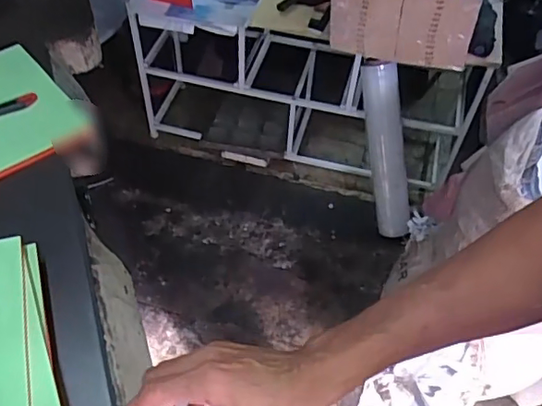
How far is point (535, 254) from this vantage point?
1.307 ft

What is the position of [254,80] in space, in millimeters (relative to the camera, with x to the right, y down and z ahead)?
(-60, -439, 1960)

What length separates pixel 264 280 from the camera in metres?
1.601

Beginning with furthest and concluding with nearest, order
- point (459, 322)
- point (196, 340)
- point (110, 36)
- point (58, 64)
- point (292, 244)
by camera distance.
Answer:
1. point (110, 36)
2. point (292, 244)
3. point (196, 340)
4. point (58, 64)
5. point (459, 322)

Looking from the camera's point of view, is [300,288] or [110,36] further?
[110,36]

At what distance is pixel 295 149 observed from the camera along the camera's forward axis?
1.904 metres

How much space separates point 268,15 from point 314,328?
85.7cm

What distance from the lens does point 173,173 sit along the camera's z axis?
183.8cm

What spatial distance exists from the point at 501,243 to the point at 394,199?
1.202 meters

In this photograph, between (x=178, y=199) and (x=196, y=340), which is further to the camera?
(x=178, y=199)

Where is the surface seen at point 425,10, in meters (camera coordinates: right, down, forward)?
(0.353, -0.441, 1.261)

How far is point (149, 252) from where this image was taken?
164.3 cm

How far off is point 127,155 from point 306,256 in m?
0.720

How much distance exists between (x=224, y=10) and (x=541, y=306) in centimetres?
126.8

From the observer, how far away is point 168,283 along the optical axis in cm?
157.3

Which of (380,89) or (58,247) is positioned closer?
(58,247)

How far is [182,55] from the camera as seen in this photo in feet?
6.897

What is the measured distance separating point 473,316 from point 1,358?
0.388 m

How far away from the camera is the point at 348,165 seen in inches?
73.46

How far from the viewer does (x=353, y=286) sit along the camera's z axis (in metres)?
1.603

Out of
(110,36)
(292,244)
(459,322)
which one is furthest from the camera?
(110,36)

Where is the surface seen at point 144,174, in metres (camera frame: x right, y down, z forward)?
(-0.425, -0.095, 1.821)

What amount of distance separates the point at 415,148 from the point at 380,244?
0.470m
